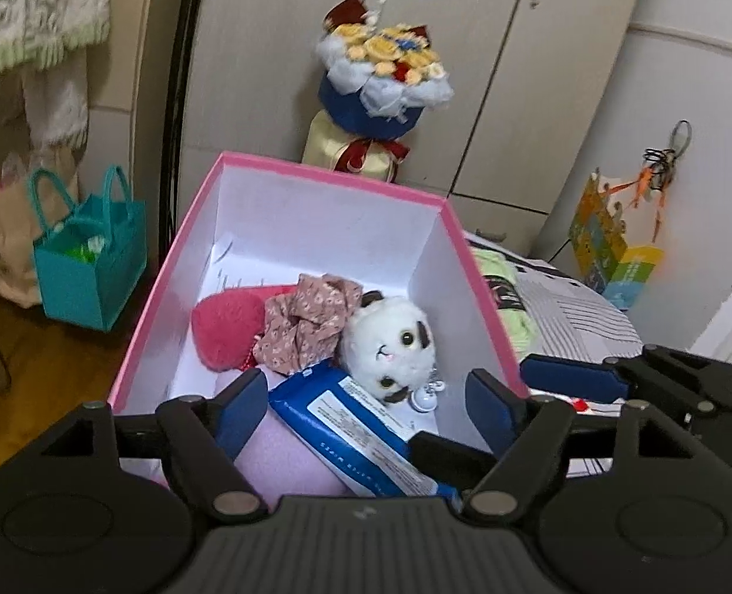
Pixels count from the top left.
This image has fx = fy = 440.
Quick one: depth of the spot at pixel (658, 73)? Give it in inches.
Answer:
Roughly 32 in from the viewpoint.
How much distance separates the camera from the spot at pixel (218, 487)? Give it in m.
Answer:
Its depth is about 0.06 m.
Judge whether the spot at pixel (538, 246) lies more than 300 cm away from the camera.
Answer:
Nope.
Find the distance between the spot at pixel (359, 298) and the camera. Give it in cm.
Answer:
I'd estimate 31 cm.
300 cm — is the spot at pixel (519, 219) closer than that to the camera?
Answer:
Yep.
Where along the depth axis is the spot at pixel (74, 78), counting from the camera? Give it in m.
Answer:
0.82 m, roughly.
